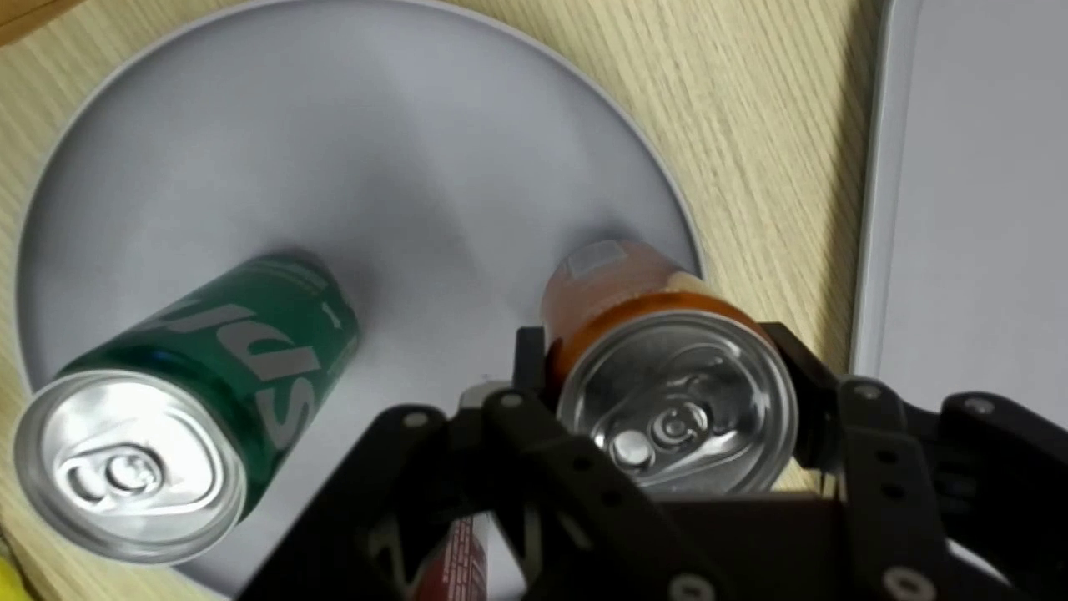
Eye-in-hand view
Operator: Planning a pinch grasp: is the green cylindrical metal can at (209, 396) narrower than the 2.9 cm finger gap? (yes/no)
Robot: no
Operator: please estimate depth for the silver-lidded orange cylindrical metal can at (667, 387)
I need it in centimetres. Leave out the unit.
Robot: 14.3
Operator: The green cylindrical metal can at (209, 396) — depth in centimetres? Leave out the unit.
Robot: 14.9
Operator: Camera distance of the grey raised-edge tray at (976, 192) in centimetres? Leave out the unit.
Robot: 25.3
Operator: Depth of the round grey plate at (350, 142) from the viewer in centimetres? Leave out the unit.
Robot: 23.1
